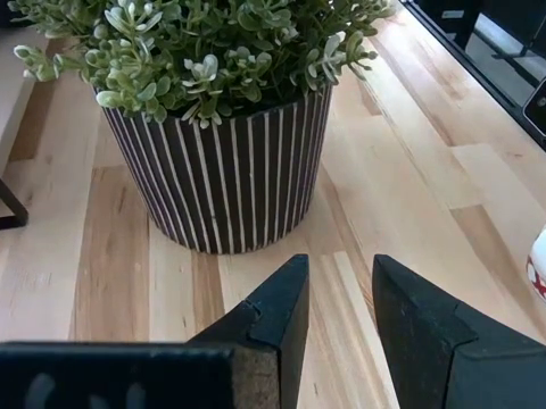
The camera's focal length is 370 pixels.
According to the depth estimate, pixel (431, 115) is 14.3 inches from the camera.
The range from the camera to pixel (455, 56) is 17.5 inches.
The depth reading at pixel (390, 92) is 15.3 inches.
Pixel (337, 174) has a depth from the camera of 12.1 inches.
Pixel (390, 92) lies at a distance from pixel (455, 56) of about 5.3 inches.
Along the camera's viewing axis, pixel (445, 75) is 16.3 inches out.
